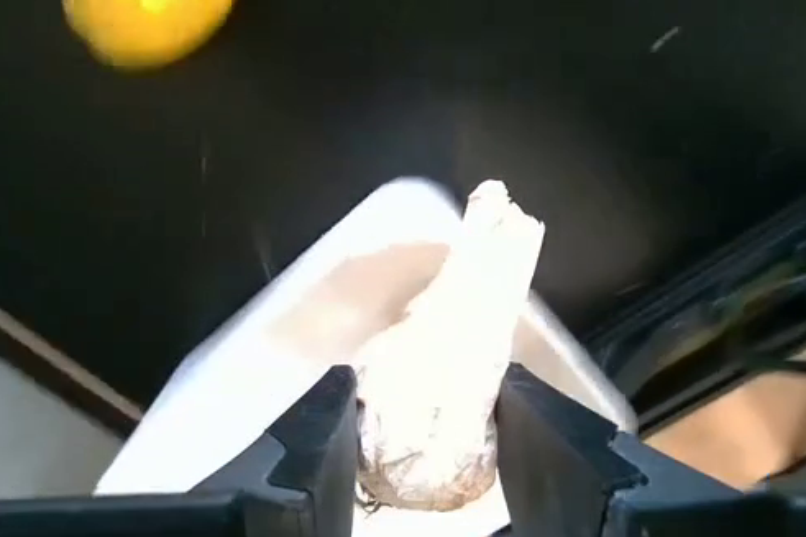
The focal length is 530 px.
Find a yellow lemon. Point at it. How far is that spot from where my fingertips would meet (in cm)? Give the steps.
Where the fingertips would meet: pixel (436, 388), depth ≈ 10.9 cm
Yellow lemon: pixel (140, 33), depth ≈ 17.8 cm
Ahead = object depth − fingertip depth = 17.8 − 10.9 = 6.9 cm
Right of the fingertips ≈ -9.3 cm
Down from the fingertips ≈ -10.8 cm
Straight-line distance = √(ahead² + right² + down²) = √(6.9² + (-9.3)² + (-10.8)²) = 15.8 cm
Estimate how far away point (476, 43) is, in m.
0.217
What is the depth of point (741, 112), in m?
0.234
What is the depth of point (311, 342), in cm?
24.0
